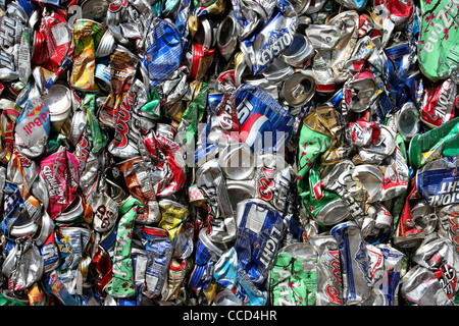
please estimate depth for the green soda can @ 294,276 104.3 cm
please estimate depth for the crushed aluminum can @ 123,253 101.5 cm
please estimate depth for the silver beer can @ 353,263 104.0 cm
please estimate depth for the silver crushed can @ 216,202 100.6 cm
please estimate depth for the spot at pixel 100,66 101.3 cm
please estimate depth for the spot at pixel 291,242 106.1 cm
